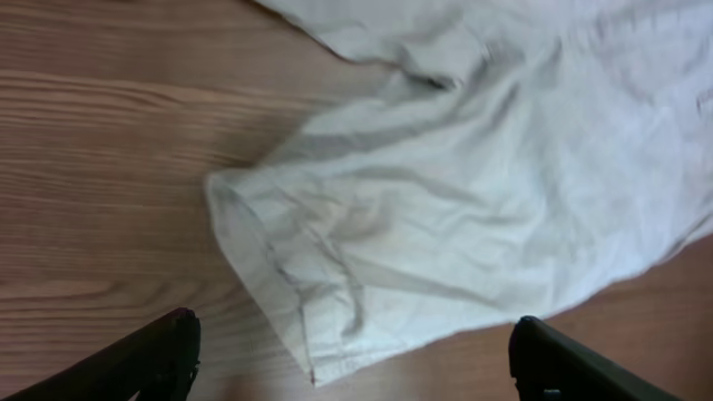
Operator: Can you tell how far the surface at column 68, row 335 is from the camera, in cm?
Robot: 29.7 cm
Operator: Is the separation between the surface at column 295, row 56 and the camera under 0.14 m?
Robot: No
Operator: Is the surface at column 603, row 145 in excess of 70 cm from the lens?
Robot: No
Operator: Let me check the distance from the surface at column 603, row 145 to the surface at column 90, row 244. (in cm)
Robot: 47.0 cm
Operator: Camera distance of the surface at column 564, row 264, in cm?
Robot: 36.0 cm
